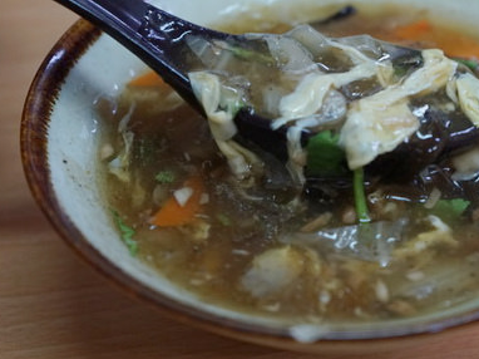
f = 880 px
What's the distance from my viewpoint to the orange carrot slice @ x=181, y=207 (meters)? A rough figure will do. Number only.
0.23
